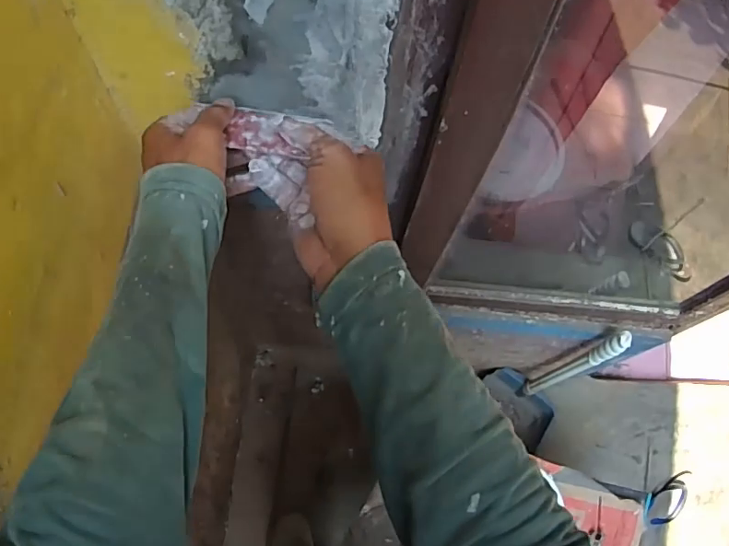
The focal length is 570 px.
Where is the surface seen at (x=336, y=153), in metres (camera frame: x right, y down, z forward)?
(-0.018, -0.079, 0.372)

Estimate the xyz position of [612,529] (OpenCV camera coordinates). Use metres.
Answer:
(0.489, 0.475, 0.929)

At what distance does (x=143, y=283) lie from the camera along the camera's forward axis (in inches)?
12.54

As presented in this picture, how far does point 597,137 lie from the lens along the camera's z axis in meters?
1.64

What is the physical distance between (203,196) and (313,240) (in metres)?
0.08

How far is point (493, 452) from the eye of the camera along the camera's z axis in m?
0.33

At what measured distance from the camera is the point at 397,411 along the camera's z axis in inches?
13.46

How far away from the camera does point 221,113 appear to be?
0.40m

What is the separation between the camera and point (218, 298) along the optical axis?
933 mm

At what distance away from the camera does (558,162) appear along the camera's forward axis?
3.747ft

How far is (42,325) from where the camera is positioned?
352mm

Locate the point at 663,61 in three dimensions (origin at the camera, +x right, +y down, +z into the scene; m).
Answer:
(1.187, -0.788, 1.874)

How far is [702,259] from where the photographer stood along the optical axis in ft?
5.09
